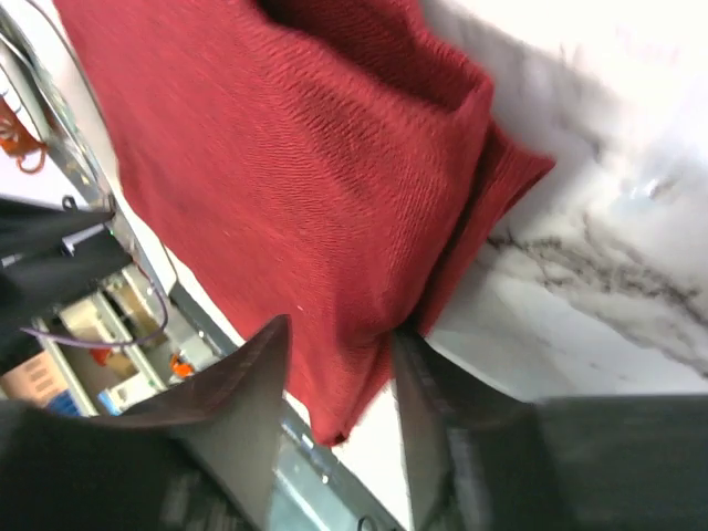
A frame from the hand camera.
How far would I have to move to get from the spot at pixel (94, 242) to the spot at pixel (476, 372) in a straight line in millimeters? 601 millimetres
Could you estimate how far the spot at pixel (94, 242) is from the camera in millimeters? 585 millimetres
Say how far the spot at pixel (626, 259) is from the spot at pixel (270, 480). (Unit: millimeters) 95 millimetres
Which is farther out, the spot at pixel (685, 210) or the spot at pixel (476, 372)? The spot at pixel (476, 372)
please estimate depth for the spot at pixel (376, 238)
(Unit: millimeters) 114 millimetres
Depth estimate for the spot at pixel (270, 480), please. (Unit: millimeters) 109 millimetres
